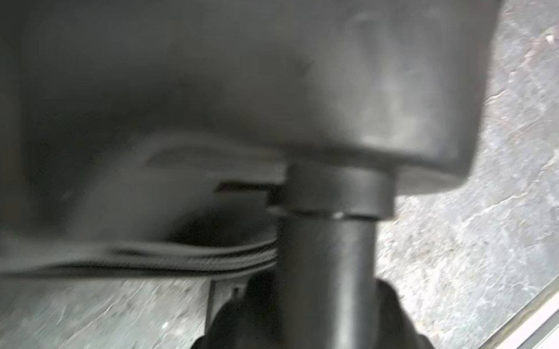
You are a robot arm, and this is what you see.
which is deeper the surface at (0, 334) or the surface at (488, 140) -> The surface at (488, 140)
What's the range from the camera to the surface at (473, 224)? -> 28.3 centimeters
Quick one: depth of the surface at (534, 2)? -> 30.7 centimeters
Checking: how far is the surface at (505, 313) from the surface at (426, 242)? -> 8.0 centimeters
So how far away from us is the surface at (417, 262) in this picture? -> 27.4 centimeters
